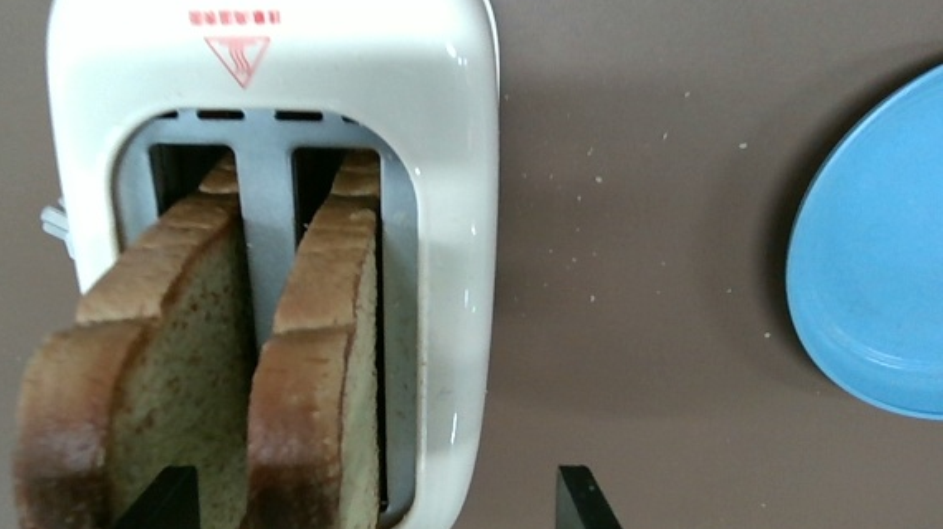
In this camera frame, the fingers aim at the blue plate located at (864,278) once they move up.
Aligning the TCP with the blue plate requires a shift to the right.
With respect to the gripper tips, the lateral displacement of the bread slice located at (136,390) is 2 in to the left.
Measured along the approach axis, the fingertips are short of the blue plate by 7 in.
